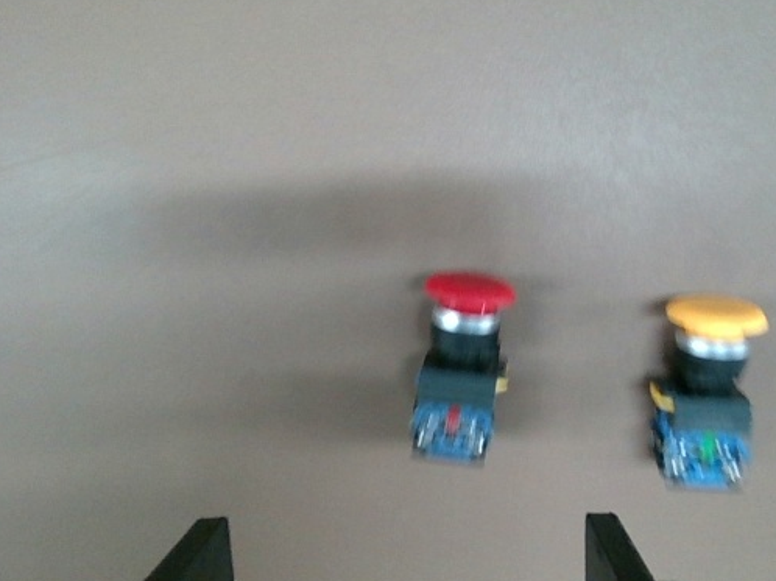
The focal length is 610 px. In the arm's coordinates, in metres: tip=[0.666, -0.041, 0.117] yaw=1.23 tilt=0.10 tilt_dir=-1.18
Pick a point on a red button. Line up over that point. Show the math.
Red button: at (460, 368)
Where the gripper would land: (435, 411)
Offset right in the picture ≈ 0.010 m
Offset up in the picture ≈ 0.017 m
Picture right, in the arm's axes = (cos(yaw), sin(yaw)) = (cos(1.23), sin(1.23)) = (0.334, 0.942)
Picture up, in the arm's axes = (-sin(yaw), cos(yaw)) = (-0.942, 0.334)
Move = offset right × picture right + offset up × picture up = 0.010 × (0.334, 0.942) + 0.017 × (-0.942, 0.334) = (-0.013, 0.015) m
Target = tip + move = (0.666, -0.041) + (-0.013, 0.015) = (0.653, -0.026) m
Distance to move = √((-0.013)² + 0.015²) = 0.01985 m
Lined up before moving (within 0.02 m)? 0.01985 < 0.02, so yes
